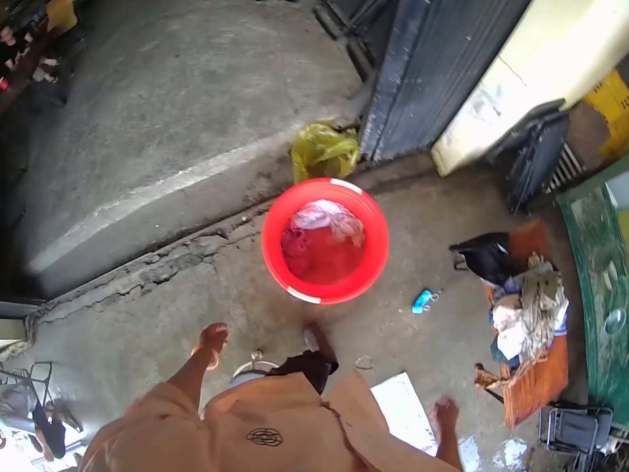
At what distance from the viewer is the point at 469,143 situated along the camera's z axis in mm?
1003

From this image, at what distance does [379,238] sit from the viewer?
1.120m

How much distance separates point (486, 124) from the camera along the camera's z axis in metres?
0.858

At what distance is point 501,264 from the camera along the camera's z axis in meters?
0.858

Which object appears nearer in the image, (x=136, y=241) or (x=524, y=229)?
(x=524, y=229)

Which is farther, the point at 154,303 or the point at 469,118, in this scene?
the point at 154,303

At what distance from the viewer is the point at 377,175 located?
4.506 feet

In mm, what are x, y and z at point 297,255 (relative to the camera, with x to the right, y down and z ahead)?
(-75, 89, 1237)

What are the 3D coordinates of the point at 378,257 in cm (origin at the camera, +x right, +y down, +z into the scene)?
(26.1, 9.1, 110.4)

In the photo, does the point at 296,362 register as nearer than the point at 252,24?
Yes

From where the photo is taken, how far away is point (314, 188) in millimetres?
1223

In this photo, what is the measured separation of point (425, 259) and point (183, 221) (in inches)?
48.56

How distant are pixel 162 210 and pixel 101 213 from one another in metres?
0.388

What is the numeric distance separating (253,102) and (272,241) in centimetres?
75.5

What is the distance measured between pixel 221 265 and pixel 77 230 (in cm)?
91.9

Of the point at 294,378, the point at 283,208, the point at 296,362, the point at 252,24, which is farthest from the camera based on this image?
the point at 252,24

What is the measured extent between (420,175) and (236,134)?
980mm

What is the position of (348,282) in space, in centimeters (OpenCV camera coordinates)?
(13.7, 18.8, 111.0)

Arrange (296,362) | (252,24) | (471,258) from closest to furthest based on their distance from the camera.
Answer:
(296,362)
(471,258)
(252,24)

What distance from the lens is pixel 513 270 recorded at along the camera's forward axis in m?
0.842

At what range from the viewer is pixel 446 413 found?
574 millimetres

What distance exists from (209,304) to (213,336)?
0.715 meters

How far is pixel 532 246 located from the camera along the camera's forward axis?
876 millimetres
